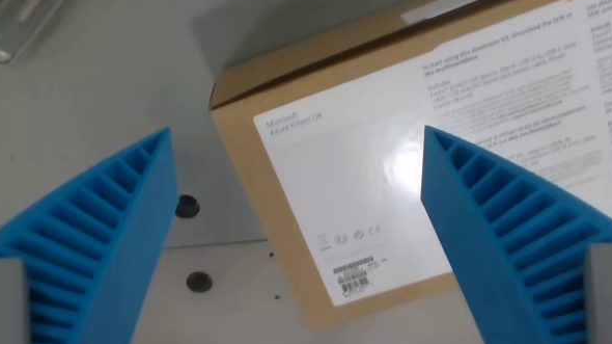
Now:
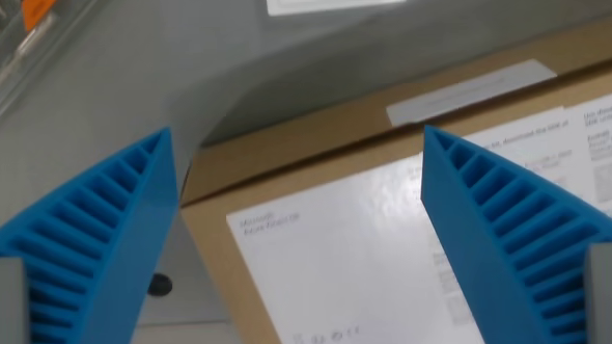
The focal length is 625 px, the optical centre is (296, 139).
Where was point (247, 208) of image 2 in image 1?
[273, 109]
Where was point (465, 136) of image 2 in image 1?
[476, 31]
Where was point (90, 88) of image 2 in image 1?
[121, 10]
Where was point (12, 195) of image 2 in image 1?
[48, 119]
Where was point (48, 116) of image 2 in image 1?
[81, 39]
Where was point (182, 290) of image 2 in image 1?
[208, 211]
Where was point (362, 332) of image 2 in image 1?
[382, 230]
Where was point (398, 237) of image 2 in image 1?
[415, 134]
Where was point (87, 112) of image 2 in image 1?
[118, 34]
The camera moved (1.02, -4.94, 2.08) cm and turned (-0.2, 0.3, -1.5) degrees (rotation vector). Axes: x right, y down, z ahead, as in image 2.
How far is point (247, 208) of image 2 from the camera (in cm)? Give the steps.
In image 1: (273, 109)
Lens distortion: small
Without the rotation = (273, 109) rotated by (0.2, -0.3, 1.5) degrees = (271, 106)
Disparity in y = 106 − 208 = -102 px
Pixels from centre = 106 − 139 = -33 px
Depth = (focal length × move down − pixels from centre × move ahead) / disparity = (625 × (-4.94) − (-33) × 2.08) / (-102) = (-3087.5 − (-68.64)) / (-102) = -3018.86 / (-102) = 29.6 cm
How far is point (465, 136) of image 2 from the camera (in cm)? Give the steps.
In image 1: (476, 31)
Lens distortion: small
Without the rotation = (476, 31) rotated by (0.2, -0.3, 1.5) degrees = (475, 34)
Disparity in y = 34 − 136 = -102 px
Pixels from centre = 34 − 139 = -105 px
Depth = (focal length × move down − pixels from centre × move ahead) / disparity = (625 × (-4.94) − (-105) × 2.08) / (-102) = (-3087.5 − (-218.4)) / (-102) = -2869.1 / (-102) = 28.1 cm
